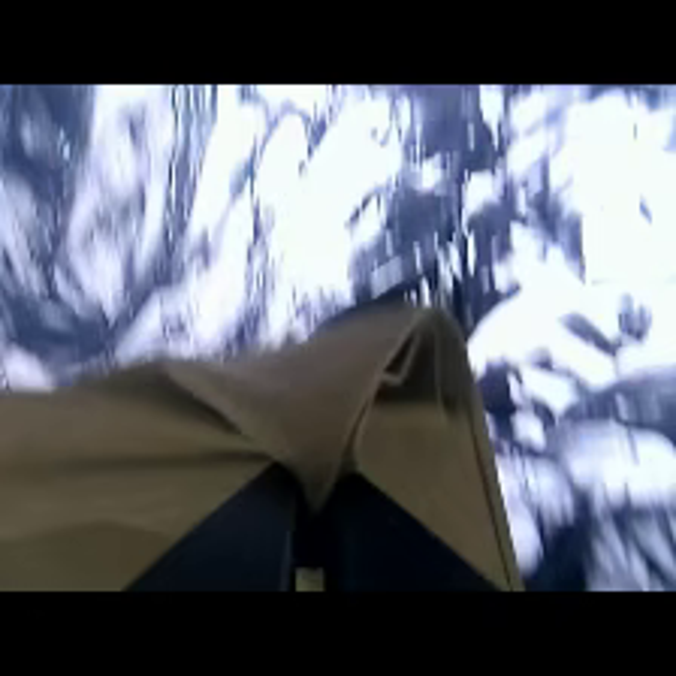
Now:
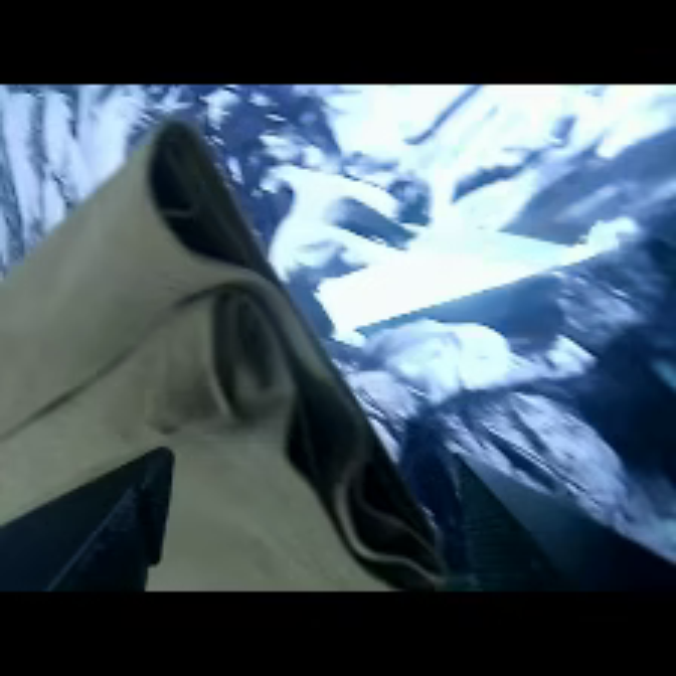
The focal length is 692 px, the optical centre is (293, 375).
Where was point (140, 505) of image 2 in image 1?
on the gripper
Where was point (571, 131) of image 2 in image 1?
out of view
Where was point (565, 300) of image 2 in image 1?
out of view
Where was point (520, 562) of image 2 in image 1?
on the gripper
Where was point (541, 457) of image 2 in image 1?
out of view
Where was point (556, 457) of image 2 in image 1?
out of view
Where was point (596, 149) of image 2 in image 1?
out of view
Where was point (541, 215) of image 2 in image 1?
out of view
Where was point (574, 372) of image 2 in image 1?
out of view
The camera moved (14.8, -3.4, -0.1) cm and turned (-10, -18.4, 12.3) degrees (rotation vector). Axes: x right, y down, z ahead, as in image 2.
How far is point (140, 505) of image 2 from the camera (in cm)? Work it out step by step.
Same point in image 1: it moves with the camera, so can't triangulate
Depth: about 15.9 cm
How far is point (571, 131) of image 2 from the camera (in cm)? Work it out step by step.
Same point in image 1: out of view, so can't triangulate
Depth: about 15.4 cm
